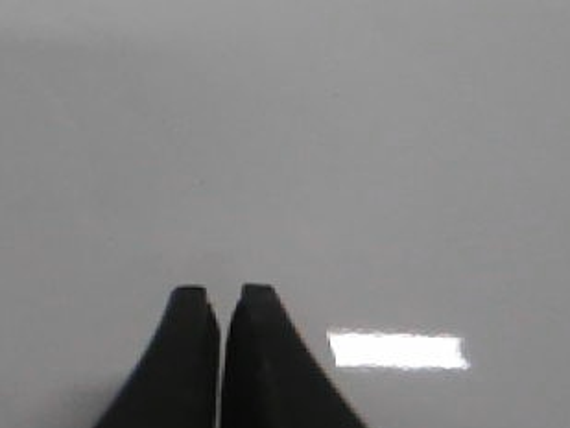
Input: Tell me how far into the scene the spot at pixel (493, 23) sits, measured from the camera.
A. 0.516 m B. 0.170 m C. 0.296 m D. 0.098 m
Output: B. 0.170 m
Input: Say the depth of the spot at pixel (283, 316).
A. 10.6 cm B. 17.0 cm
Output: A. 10.6 cm
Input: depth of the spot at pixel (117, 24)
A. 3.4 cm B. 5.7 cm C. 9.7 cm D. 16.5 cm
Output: D. 16.5 cm
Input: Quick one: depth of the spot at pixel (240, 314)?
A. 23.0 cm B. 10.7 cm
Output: B. 10.7 cm
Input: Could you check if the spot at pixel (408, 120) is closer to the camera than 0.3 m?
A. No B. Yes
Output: B. Yes
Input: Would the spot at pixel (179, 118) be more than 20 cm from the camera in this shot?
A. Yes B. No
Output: B. No
